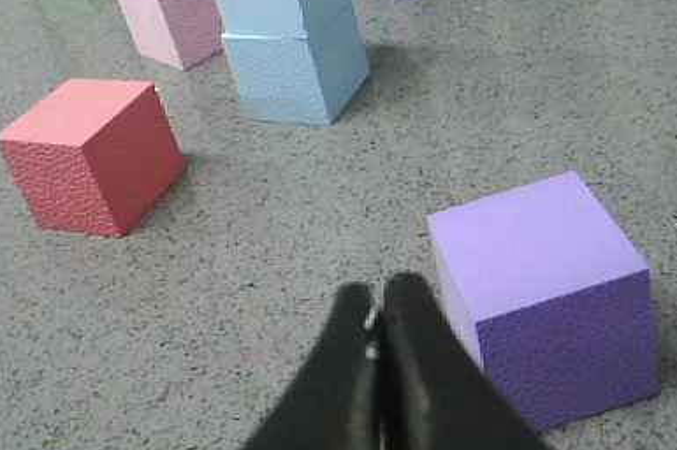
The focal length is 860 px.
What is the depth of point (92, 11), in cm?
75.6
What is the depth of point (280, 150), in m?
0.504
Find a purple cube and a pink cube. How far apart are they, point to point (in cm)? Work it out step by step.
Purple cube: pixel (545, 282), depth ~ 28.7 cm
Pink cube: pixel (166, 0), depth ~ 59.3 cm
Gap across the image ~ 23.8 cm
Depth gap = 59.3 - 28.7 = 30.6 cm
Total distance = sqrt(gap across the image**2 + depth gap**2) = sqrt(23.8**2 + 30.6**2) = 38.8 cm
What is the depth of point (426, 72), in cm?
54.7
